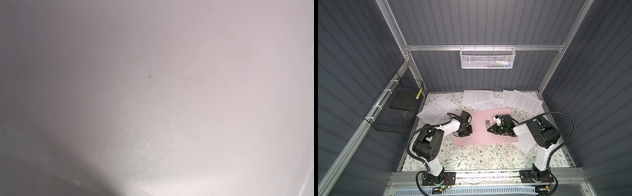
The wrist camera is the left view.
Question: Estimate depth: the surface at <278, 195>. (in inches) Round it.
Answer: around 5 inches

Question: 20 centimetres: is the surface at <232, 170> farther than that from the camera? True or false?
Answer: false

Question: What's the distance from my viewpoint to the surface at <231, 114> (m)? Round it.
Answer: around 0.10 metres

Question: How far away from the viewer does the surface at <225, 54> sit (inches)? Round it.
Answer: around 3 inches

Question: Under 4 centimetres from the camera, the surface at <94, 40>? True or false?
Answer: false

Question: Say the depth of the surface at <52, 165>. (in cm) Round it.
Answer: around 6 centimetres

